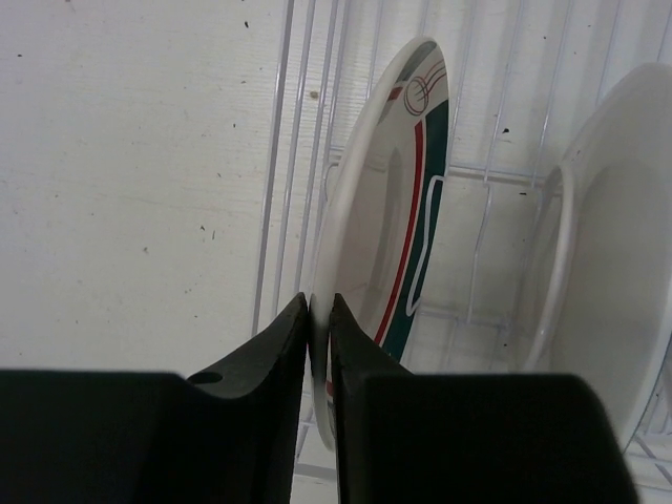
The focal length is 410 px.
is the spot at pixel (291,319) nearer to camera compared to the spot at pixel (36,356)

yes

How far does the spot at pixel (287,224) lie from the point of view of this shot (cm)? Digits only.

32.5

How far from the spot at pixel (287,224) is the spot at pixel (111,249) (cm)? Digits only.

15.4

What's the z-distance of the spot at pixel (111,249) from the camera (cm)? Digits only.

34.6

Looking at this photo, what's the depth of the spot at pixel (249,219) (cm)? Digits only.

32.8

